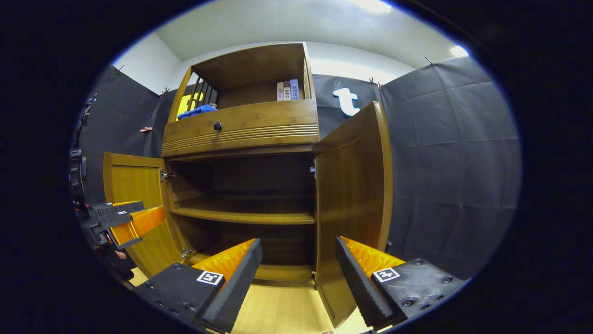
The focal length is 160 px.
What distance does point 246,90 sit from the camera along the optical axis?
793mm

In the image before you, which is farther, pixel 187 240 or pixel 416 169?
pixel 416 169

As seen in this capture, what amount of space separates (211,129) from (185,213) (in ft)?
1.153

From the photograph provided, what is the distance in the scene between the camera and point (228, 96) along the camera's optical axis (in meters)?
0.792

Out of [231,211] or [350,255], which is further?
[231,211]

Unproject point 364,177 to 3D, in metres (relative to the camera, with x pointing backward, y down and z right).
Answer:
(-0.151, 0.012, 0.073)

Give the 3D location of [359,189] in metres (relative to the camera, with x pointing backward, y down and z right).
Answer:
(-0.164, 0.029, 0.073)

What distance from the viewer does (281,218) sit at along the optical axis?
0.424 meters

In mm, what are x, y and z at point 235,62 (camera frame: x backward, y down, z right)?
(-542, -589, -296)

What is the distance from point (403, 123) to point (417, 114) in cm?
14.4

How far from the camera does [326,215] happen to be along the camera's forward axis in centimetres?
30.6

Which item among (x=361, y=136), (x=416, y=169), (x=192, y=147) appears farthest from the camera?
(x=416, y=169)

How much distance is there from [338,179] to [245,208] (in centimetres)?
42.3

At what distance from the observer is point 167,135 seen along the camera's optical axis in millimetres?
410

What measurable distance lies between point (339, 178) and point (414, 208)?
87.2cm

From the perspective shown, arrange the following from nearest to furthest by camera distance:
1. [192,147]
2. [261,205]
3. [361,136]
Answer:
[361,136], [192,147], [261,205]

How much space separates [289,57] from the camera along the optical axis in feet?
1.817

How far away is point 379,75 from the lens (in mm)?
1033

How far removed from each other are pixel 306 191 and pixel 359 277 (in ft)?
2.361

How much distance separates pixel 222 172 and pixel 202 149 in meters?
0.409

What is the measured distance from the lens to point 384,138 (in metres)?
0.119

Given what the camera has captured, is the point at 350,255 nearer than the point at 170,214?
Yes

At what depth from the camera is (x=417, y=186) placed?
2.369 ft
